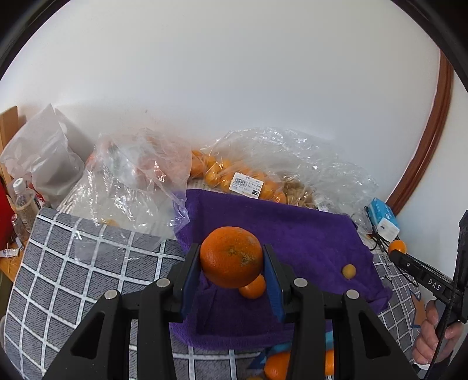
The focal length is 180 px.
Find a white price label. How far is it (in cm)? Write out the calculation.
Position in the image: (249, 186)
Edges: (231, 180), (260, 190)
Size in pixels = √((260 − 231)² + (190 − 180)²) = 31 px
Physical size ≈ 5.6 cm
Distance from the camera = focal length × physical size / size in pixels = 180 × 5.6 / 31 = 32.5 cm
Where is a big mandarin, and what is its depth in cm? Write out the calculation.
Position in the image: (231, 255)
Edges: (199, 257), (262, 257)
Size in pixels = 262 − 199 = 63 px
Physical size ≈ 3.8 cm
Distance from the camera = focal length × physical size / size in pixels = 180 × 3.8 / 63 = 10.9 cm
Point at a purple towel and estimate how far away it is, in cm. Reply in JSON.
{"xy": [317, 243], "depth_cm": 29.7}
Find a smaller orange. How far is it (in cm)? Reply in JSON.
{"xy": [252, 290], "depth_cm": 17.9}
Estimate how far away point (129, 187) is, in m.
0.224
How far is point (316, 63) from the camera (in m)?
0.275
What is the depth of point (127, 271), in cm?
17.3
